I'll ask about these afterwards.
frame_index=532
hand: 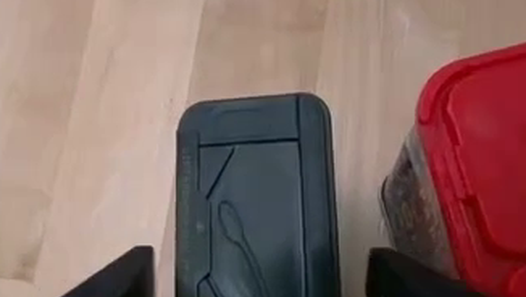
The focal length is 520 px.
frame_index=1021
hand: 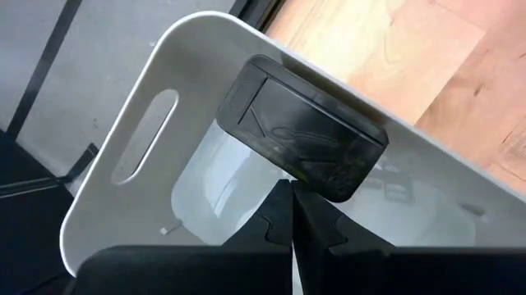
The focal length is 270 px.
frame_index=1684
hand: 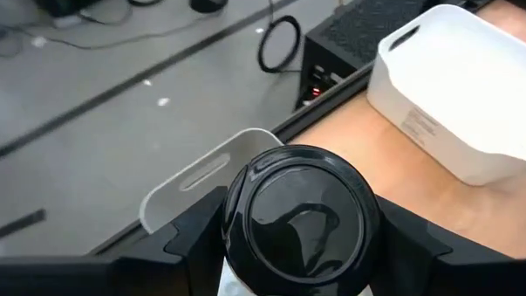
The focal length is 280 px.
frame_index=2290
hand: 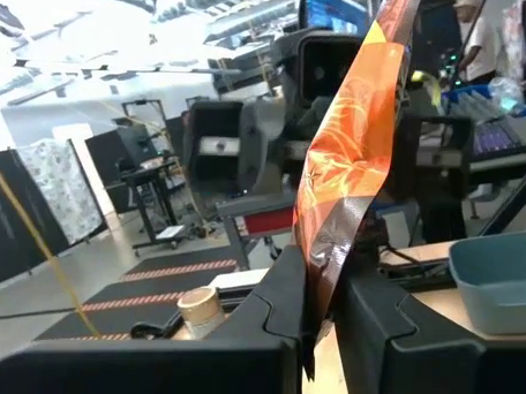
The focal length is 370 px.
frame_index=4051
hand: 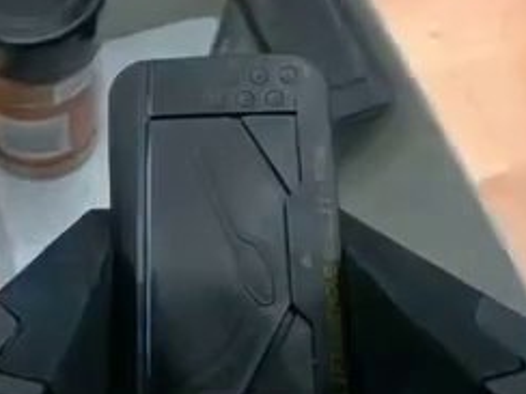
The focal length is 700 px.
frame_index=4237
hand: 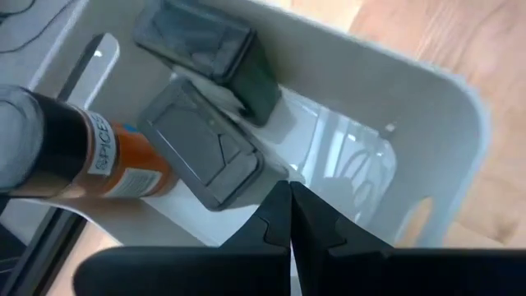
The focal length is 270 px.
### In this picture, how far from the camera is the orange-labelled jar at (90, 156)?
0.115m

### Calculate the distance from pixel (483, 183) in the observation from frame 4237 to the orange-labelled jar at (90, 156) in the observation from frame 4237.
0.212m

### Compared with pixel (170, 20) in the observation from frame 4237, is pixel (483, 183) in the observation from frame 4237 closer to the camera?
no

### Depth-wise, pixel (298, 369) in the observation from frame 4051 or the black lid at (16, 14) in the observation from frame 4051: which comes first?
pixel (298, 369) in the observation from frame 4051

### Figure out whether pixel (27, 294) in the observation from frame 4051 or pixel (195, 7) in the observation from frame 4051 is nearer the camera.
pixel (27, 294) in the observation from frame 4051

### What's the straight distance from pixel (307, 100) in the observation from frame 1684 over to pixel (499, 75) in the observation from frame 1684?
0.697m

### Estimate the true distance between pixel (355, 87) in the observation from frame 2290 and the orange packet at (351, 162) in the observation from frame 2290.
0.022m

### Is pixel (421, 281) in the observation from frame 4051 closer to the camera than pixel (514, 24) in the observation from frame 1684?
yes

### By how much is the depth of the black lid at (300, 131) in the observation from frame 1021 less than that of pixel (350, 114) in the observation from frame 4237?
0.083m

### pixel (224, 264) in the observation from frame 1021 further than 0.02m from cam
yes

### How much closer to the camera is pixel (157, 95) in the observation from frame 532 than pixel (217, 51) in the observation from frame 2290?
4.725m

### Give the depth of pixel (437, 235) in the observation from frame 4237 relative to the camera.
0.090m

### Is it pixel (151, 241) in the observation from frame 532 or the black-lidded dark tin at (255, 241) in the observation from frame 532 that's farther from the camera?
pixel (151, 241) in the observation from frame 532

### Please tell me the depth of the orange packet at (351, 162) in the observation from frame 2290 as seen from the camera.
0.093m

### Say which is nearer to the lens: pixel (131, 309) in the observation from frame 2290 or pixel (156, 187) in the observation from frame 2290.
pixel (131, 309) in the observation from frame 2290

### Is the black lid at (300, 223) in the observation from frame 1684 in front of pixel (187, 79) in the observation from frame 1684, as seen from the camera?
yes

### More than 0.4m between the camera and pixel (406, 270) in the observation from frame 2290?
yes

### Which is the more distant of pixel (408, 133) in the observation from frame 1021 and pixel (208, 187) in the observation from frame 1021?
pixel (208, 187) in the observation from frame 1021

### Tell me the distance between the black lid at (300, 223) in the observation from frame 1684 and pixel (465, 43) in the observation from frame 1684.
0.400m

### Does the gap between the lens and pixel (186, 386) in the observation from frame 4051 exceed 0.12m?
no

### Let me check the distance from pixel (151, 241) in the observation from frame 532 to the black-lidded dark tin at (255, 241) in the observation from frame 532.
0.094m

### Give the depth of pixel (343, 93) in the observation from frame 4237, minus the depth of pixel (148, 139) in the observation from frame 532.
-0.043m

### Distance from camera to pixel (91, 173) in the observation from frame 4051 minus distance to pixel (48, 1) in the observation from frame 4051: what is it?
0.097m

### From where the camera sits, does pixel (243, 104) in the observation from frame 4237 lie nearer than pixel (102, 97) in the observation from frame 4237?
yes

